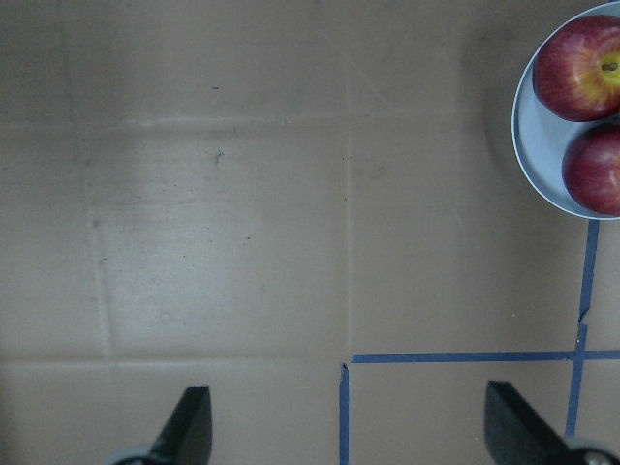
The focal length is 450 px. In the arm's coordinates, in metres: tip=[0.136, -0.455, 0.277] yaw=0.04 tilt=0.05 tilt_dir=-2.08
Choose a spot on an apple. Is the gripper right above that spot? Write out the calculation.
Apple: at (575, 77)
Going straight down, the gripper lands at: (333, 252)
Gap right in the image ≈ 0.181 m
Gap up in the image ≈ 0.142 m
Image right, in the arm's axes = (cos(yaw), sin(yaw)) = (cos(0.04), sin(0.04)) = (0.999, 0.040)
Image up, in the arm's axes = (-sin(yaw), cos(yaw)) = (-0.040, 0.999)
Move = gap right * image right + gap up * image up = 0.181 * (0.999, 0.040) + 0.142 * (-0.040, 0.999) = (0.175, 0.149) m
Goal = tip + move = (0.136, -0.455) + (0.175, 0.149) = (0.311, -0.306) m
Length of the move = sqrt(0.175^2 + 0.149^2) = 0.230 m
Lined up (within 0.02 m)? 0.230 >= 0.02, so no
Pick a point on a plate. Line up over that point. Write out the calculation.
Plate: at (543, 136)
Going straight down, the gripper lands at: (333, 252)
Gap right in the image ≈ 0.188 m
Gap up in the image ≈ 0.105 m
Image right, in the arm's axes = (cos(yaw), sin(yaw)) = (cos(0.04), sin(0.04)) = (0.999, 0.040)
Image up, in the arm's axes = (-sin(yaw), cos(yaw)) = (-0.040, 0.999)
Move = gap right * image right + gap up * image up = 0.188 * (0.999, 0.040) + 0.105 * (-0.040, 0.999) = (0.184, 0.112) m
Goal = tip + move = (0.136, -0.455) + (0.184, 0.112) = (0.320, -0.343) m
Length of the move = sqrt(0.184^2 + 0.112^2) = 0.215 m
Already lined up (within 0.02 m)? 0.215 >= 0.02, so no
